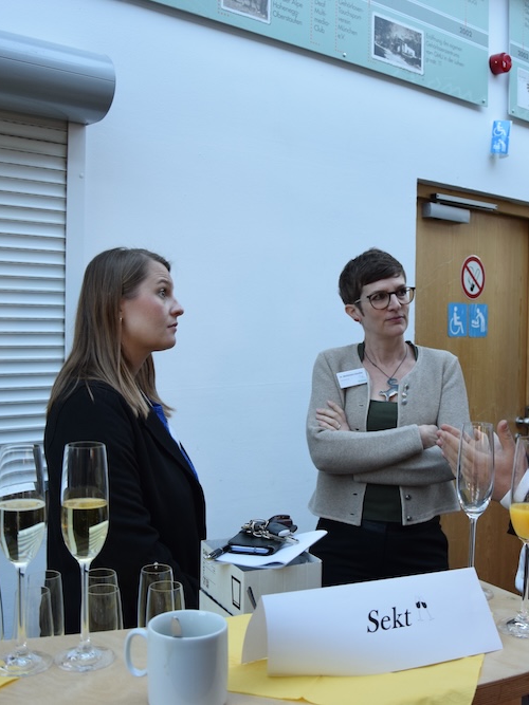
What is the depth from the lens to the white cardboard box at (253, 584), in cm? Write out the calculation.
Edge pixels: (201, 577), (321, 582)
Real size across the line of sight ≈ 26.2 cm
Size in pixels = √((321 − 201)² + (582 − 577)²) = 120 px
Focal length ≈ 750 px
Distance = focal length × real size / size in pixels = 750 × 26.2 / 120 = 163.8 cm
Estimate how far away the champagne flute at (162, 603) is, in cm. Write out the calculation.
Edge pixels: (179, 582), (144, 626)
Real size across the line of sight ≈ 7.7 cm
Size in pixels = √((179 − 144)² + (626 − 582)²) = 56 px
Distance = focal length × real size / size in pixels = 750 × 7.7 / 56 = 103.1 cm
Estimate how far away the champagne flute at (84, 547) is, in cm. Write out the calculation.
Edge pixels: (86, 441), (86, 672)
Real size across the line of sight ≈ 33.3 cm
Size in pixels = 672 − 441 = 231 px
Distance = focal length × real size / size in pixels = 750 × 33.3 / 231 = 108.1 cm
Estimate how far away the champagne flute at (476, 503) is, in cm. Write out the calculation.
Edge pixels: (477, 422), (469, 567)
Real size across the line of sight ≈ 24.9 cm
Size in pixels = √((477 − 469)² + (567 − 422)²) = 145 px
Distance = focal length × real size / size in pixels = 750 × 24.9 / 145 = 128.8 cm
